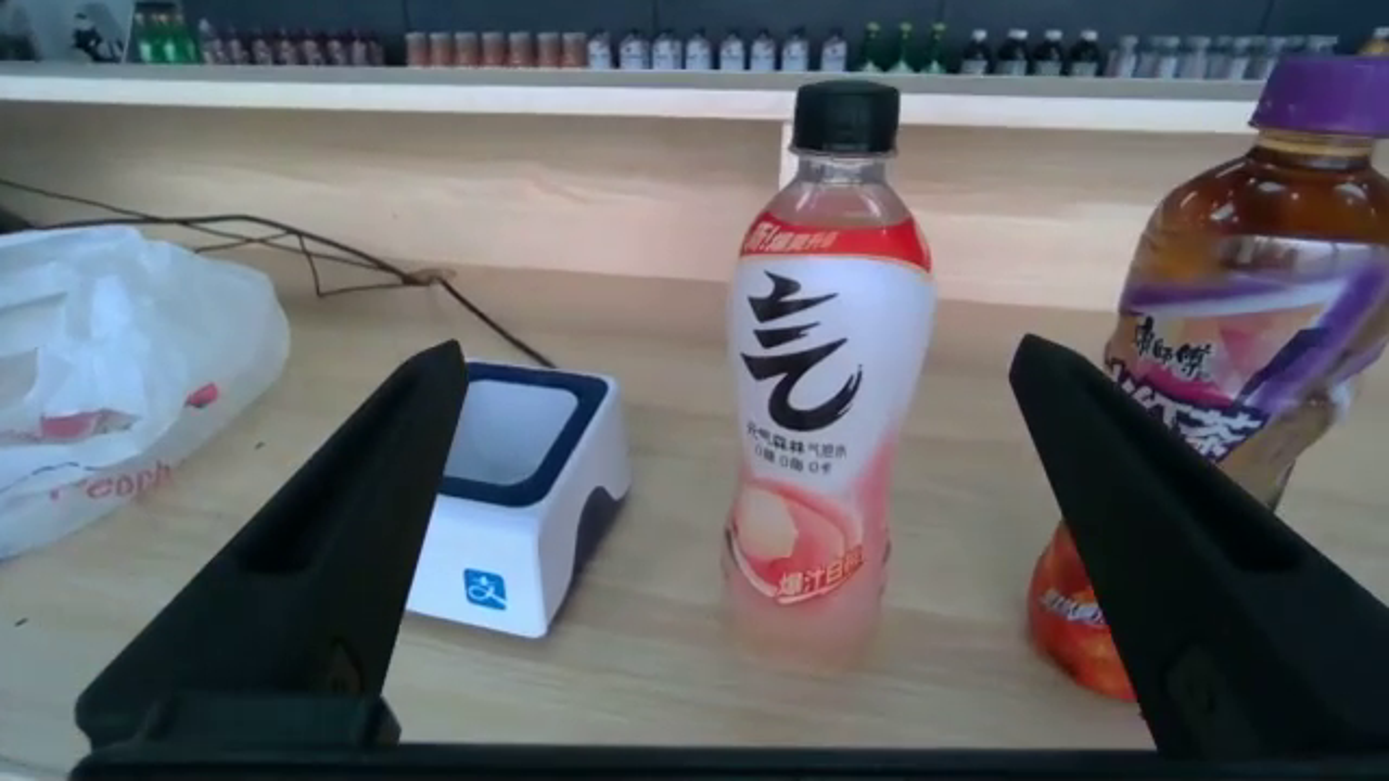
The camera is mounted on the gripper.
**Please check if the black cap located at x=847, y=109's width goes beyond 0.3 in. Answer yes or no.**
Yes

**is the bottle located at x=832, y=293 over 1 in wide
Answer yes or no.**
Yes

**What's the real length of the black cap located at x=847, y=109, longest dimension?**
1.1 in

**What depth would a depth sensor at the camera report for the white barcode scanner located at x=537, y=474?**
11.5 in

